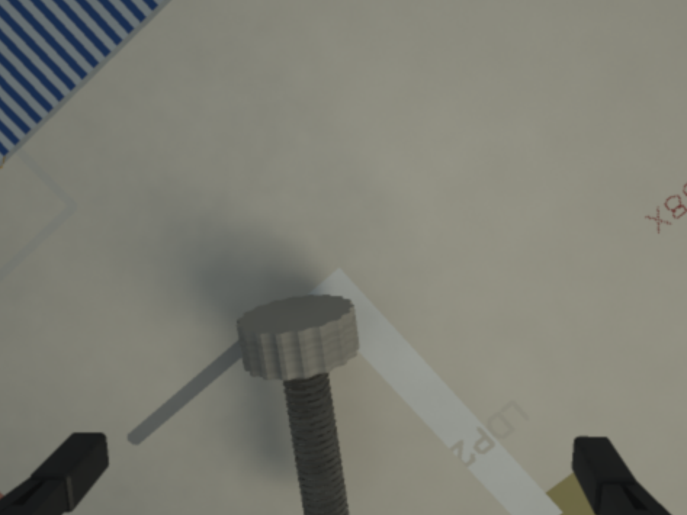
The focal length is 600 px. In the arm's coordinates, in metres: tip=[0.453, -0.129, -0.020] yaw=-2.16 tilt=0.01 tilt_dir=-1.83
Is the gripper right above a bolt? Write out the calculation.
Bolt: at (305, 351)
Going straight down, the gripper lands at: (351, 367)
Error right in the picture ~ -0.008 m
Error up in the picture ~ 0.016 m
Picture right, in the arm's axes = (cos(yaw), sin(yaw)) = (cos(-2.16), sin(-2.16)) = (-0.556, -0.831)
Picture up, in the arm's axes = (-sin(yaw), cos(yaw)) = (0.831, -0.556)
Move = error right * picture right + error up * picture up = -0.008 * (-0.556, -0.831) + 0.016 * (0.831, -0.556) = (0.018, -0.002) m
Goal = tip + move = (0.453, -0.129) + (0.018, -0.002) = (0.471, -0.131) m
Length of the move = sqrt(0.018**2 + (-0.002)**2) = 0.018 m
Lined up (within 0.02 m)? 0.018 < 0.02, so yes
